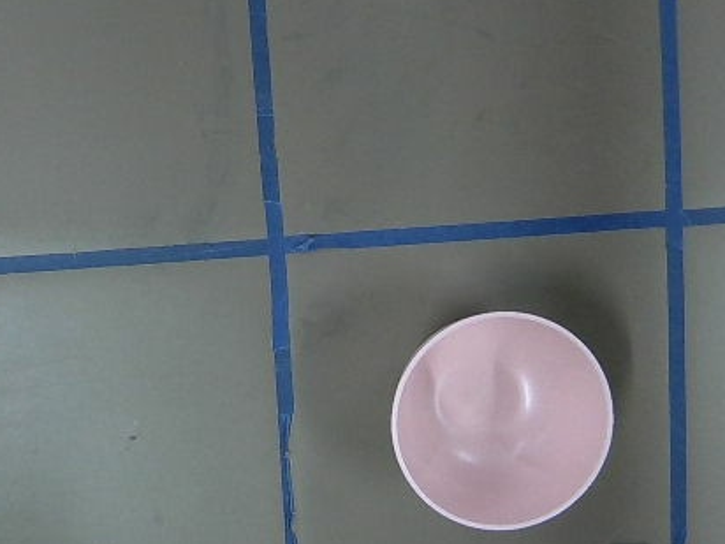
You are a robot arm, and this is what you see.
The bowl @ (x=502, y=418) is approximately 117mm in width.
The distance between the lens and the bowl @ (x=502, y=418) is 480mm.
